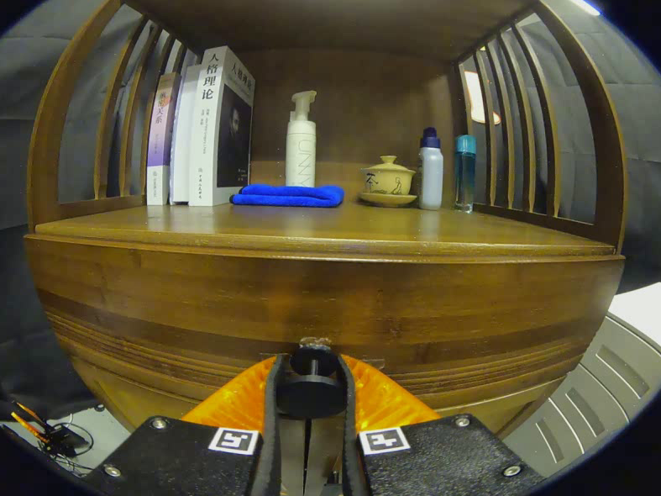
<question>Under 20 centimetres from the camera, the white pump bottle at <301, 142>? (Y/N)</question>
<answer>N</answer>
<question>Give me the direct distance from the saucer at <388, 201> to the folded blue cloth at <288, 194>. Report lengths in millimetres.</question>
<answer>140 millimetres</answer>
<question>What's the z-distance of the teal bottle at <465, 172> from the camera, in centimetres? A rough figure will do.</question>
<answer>40 centimetres</answer>
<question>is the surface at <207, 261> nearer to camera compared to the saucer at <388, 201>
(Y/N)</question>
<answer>Y</answer>
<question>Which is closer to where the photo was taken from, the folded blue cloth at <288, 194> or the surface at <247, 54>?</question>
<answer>The folded blue cloth at <288, 194></answer>
